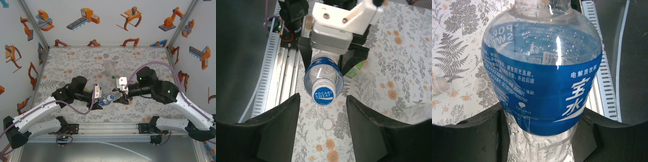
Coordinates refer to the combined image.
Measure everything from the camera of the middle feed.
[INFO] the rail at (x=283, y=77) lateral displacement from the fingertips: 0.147 m left
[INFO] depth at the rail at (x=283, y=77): 0.477 m
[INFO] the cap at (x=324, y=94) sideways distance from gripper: 0.001 m right
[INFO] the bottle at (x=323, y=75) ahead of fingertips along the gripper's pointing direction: 0.045 m
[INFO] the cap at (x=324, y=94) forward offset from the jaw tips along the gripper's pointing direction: 0.009 m
